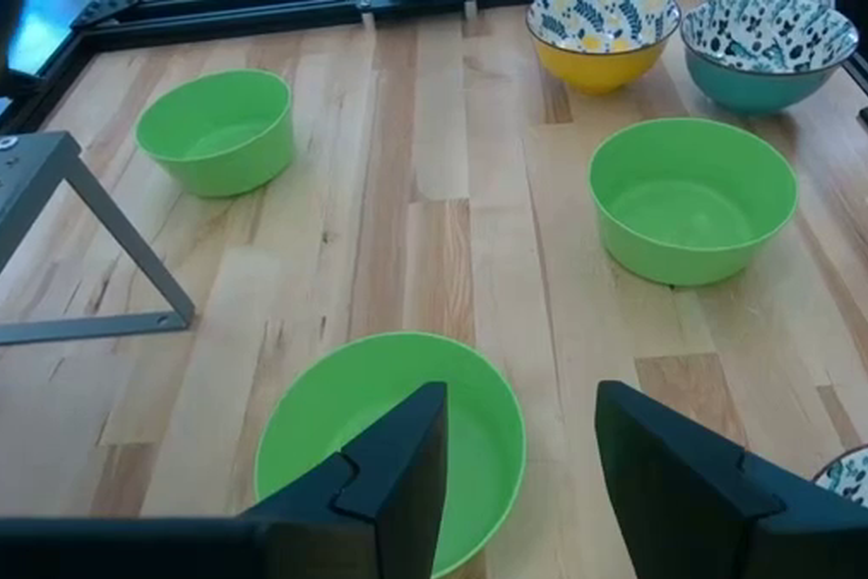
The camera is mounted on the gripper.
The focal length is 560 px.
**Question:** The plain green bowl near (694, 185) wider than 10 in?
1. Yes
2. No
**Answer:** 2. No

**Question:** With the gripper camera fixed, should the plain green bowl near (694, 185) be shifted right or left to centre it horizontally?
1. right
2. left
**Answer:** 2. left

**Question:** Which direction on screen, down or up, brings the plain green bowl near (694, 185) to the blue-and-white bowl near (769, 45)?
1. up
2. down
**Answer:** 1. up

